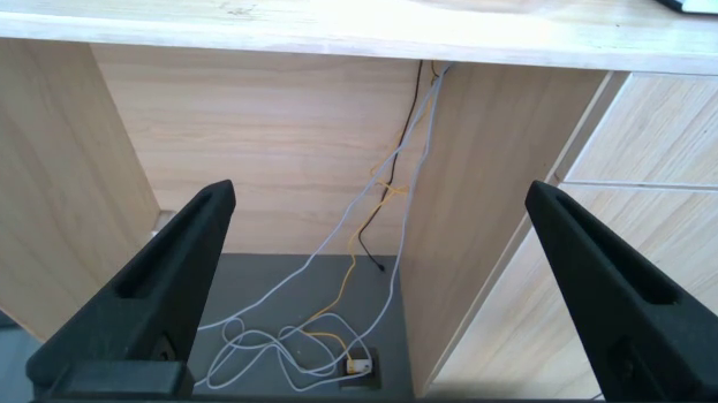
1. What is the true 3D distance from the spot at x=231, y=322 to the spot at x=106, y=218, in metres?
0.463
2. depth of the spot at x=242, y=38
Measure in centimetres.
29.2
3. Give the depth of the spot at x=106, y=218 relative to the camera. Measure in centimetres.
87.2
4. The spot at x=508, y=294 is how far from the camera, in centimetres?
60.2
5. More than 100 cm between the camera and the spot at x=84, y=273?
No.
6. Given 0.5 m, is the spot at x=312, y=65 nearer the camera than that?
No.
